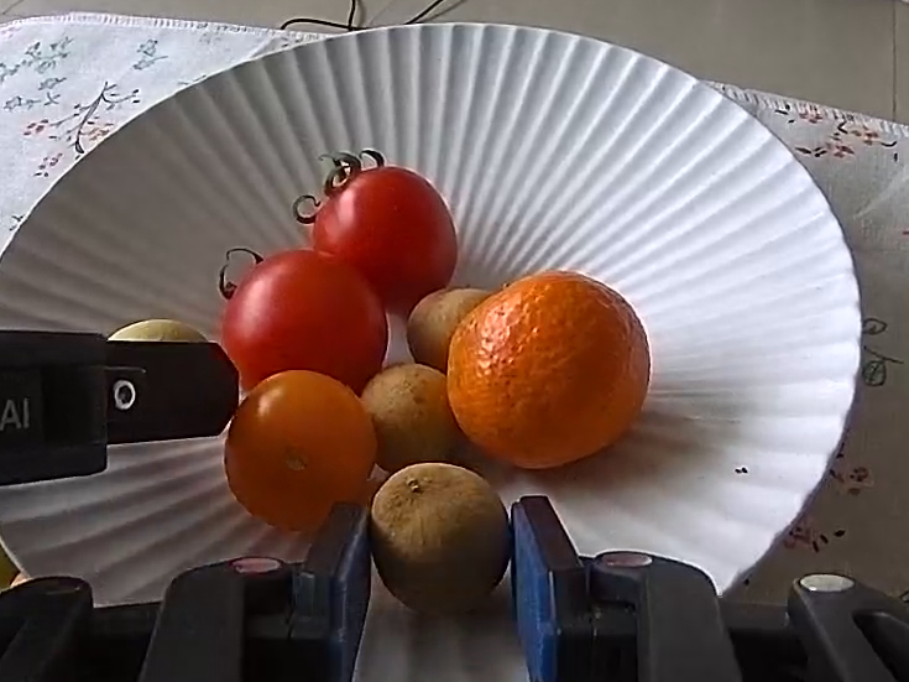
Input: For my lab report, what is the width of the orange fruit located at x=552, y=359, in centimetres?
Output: ~4.1 centimetres
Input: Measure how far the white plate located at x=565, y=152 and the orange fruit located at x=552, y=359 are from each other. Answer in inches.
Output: ~3.9 inches
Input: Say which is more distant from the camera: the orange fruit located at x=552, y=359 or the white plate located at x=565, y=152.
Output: the white plate
